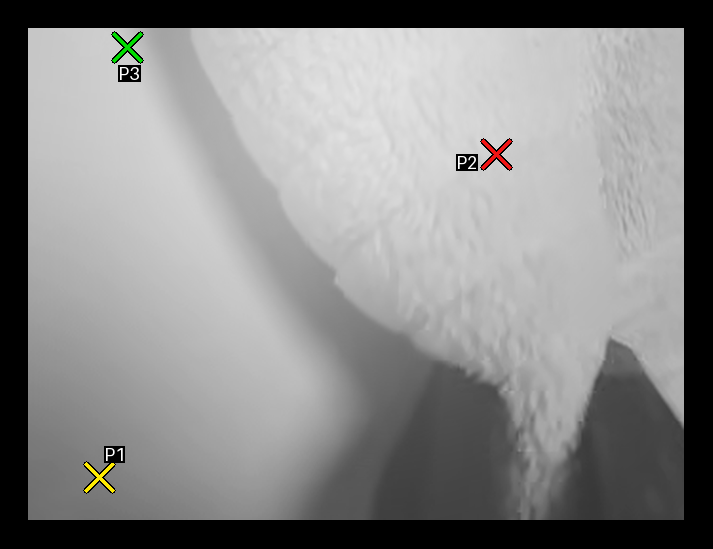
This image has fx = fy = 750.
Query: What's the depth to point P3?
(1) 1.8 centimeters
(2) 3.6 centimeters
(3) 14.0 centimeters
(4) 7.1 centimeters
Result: 3
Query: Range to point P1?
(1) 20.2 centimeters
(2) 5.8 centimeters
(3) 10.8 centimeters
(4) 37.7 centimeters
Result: 3
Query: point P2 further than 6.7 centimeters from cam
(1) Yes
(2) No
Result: 1
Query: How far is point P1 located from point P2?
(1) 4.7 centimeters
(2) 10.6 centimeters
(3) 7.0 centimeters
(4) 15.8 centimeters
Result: 3
